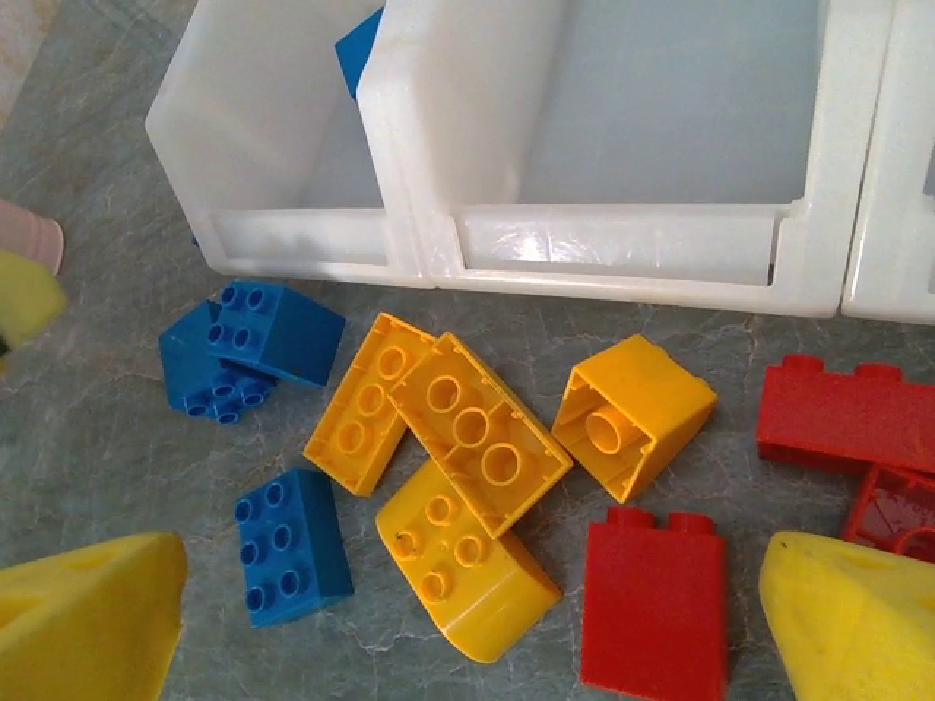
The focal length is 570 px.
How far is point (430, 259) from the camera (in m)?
0.195
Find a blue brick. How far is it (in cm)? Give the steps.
Location: (294, 558)
Edges: (274, 481), (303, 615)
Size in the image = √((303 − 274)² + (615 − 481)²) = 137 px
Actual size ≈ 4.8 cm
Depth = focal length × actual size / size in the image = 570 × 4.8 / 137 = 20.0 cm
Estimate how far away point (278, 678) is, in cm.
21.0
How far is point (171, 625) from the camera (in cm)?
8.9
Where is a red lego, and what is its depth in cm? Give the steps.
Location: (653, 631)
Edges: (584, 600), (725, 609)
Size in the image = √((725 − 584)² + (609 − 600)²) = 141 px
Actual size ≈ 3.3 cm
Depth = focal length × actual size / size in the image = 570 × 3.3 / 141 = 13.3 cm
